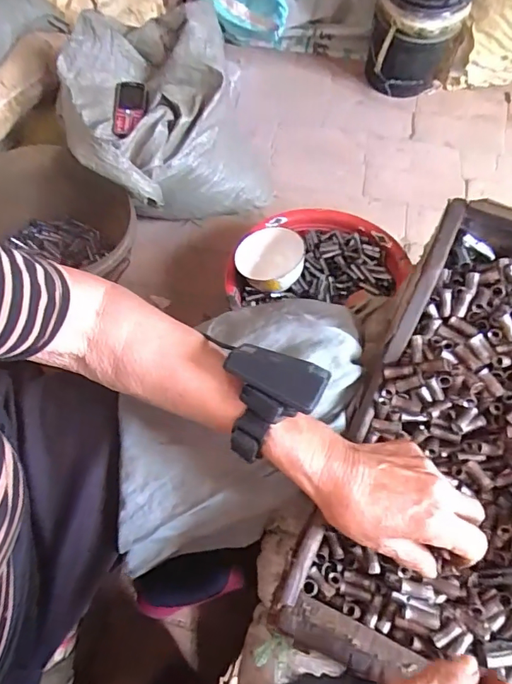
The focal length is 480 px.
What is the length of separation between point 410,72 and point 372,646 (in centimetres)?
138.7

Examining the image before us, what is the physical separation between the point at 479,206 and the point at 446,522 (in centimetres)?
28.5

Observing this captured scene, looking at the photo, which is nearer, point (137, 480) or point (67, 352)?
point (67, 352)

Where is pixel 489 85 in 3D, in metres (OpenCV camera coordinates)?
(0.657, -0.721, 1.373)

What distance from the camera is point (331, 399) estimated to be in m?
0.438

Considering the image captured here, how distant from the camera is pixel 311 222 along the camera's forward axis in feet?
3.254

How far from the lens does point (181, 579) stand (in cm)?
71.8

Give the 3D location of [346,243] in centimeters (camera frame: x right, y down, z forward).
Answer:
(18.0, -19.6, 96.5)

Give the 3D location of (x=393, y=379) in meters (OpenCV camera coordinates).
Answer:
(0.124, 0.034, 0.437)

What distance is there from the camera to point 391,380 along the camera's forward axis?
17.23 inches

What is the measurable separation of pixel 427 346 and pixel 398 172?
91.7 cm

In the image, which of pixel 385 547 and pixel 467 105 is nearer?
pixel 385 547

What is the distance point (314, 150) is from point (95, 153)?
0.702 meters

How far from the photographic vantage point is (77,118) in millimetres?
770

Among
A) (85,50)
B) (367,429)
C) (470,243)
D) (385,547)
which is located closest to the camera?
(385,547)

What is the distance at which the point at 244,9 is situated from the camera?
117.1 cm

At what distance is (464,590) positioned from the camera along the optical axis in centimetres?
38.6

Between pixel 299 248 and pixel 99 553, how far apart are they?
0.604 metres

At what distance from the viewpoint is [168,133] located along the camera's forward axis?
0.844 meters

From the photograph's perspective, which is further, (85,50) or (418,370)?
(85,50)

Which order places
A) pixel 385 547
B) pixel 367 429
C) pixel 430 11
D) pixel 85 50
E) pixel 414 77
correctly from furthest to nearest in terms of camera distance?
pixel 414 77 → pixel 430 11 → pixel 85 50 → pixel 367 429 → pixel 385 547

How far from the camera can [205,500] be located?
1.367 feet

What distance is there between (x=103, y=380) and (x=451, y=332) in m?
0.301
